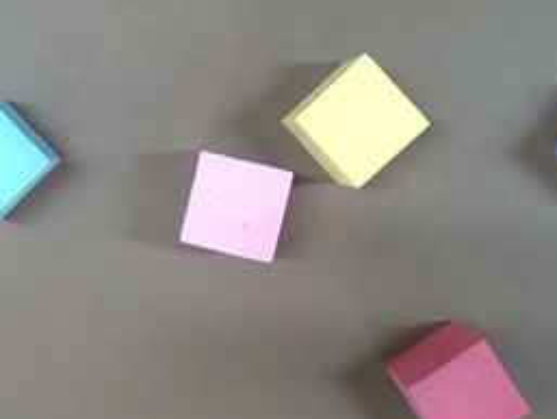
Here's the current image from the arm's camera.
What's the camera depth reading for the surface at (x=98, y=79)? A rough figure will do.
Answer:
23 inches
Camera-to-surface at (x=27, y=40) range? A rough figure will do.
Answer:
22 inches
how far away is the surface at (x=27, y=213) from the camera in this shot
A rough figure will do.
Answer:
23 inches
